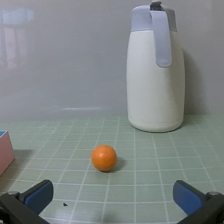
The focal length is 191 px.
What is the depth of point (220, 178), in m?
0.247
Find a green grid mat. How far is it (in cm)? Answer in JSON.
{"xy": [220, 168], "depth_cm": 26.9}
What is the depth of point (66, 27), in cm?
44.0
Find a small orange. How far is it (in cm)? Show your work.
Pixel: (104, 158)
Endpoints: (104, 144), (104, 171)
Size in the image = 171 - 144 = 27 px
Actual size ≈ 4.0 cm
Distance from the camera = focal length × actual size / size in the image = 191 × 4.0 / 27 = 28.3 cm
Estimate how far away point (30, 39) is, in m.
0.460
